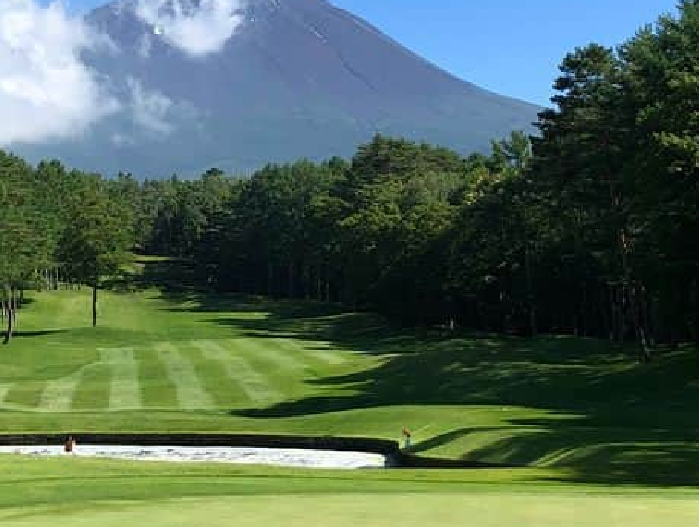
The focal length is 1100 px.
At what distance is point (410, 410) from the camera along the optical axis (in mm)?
44714

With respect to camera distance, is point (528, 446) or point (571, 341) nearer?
point (528, 446)

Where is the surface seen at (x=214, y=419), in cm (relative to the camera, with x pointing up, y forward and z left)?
(-659, 4648, 575)

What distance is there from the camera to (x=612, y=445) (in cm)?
3412

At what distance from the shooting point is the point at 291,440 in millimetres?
41629

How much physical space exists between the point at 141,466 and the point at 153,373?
3400 cm

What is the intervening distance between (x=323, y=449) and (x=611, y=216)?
34473 millimetres

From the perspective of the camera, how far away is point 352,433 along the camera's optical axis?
4170 centimetres

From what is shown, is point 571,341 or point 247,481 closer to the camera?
point 247,481

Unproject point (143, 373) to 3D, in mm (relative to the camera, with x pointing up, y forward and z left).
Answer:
(-6553, 64792, 12333)

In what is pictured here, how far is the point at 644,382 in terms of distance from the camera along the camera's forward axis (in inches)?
2193

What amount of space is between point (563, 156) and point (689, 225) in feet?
51.3

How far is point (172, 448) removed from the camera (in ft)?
138

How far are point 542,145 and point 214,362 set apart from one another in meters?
26.6

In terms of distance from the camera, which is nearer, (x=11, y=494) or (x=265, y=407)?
(x=11, y=494)

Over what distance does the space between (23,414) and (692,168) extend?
113ft

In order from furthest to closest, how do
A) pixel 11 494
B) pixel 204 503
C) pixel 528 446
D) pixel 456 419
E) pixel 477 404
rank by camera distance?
pixel 477 404 → pixel 456 419 → pixel 528 446 → pixel 11 494 → pixel 204 503

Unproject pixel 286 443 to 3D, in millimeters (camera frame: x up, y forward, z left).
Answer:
(-6752, 41490, 2415)

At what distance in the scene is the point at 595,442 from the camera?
114 feet

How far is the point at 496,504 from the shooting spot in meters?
17.4

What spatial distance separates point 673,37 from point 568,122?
32.6ft

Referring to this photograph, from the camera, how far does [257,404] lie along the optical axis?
54.1m

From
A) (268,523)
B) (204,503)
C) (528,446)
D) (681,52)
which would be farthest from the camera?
(681,52)
